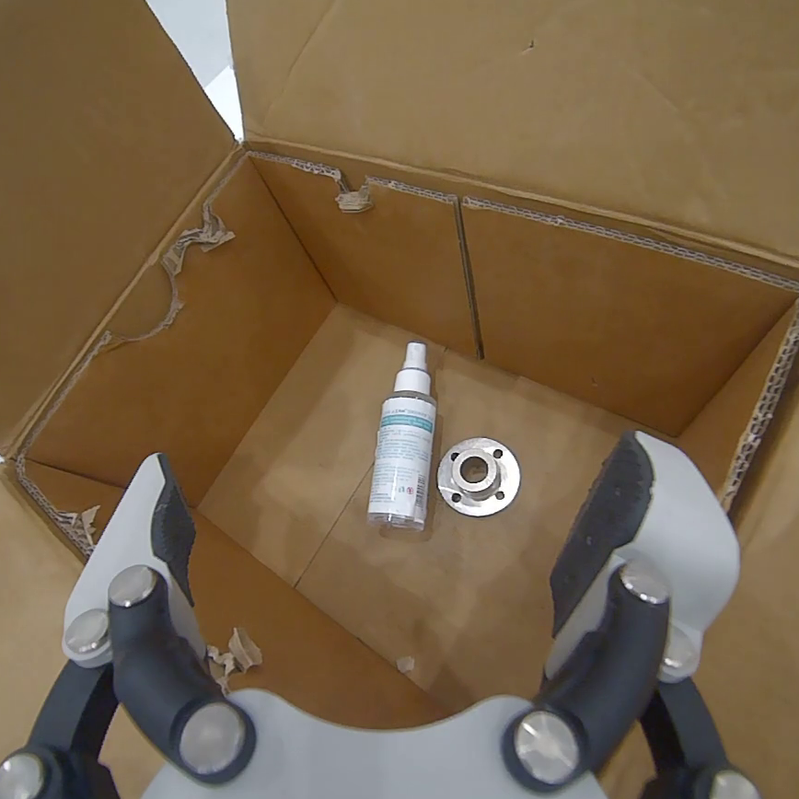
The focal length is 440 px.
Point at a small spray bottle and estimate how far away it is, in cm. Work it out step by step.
Position in the image: (403, 455)
Edge pixels: (377, 432), (434, 437)
Apparent size = √((434 − 377)² + (437 − 432)²) = 57 px
Real size ≈ 3.9 cm
Distance = focal length × real size ÷ apparent size = 440 × 3.9 ÷ 57 = 30.1 cm
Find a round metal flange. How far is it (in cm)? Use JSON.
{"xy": [479, 473], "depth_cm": 31.3}
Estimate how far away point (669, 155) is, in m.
0.146
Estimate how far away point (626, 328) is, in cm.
21.4
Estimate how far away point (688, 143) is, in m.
0.141
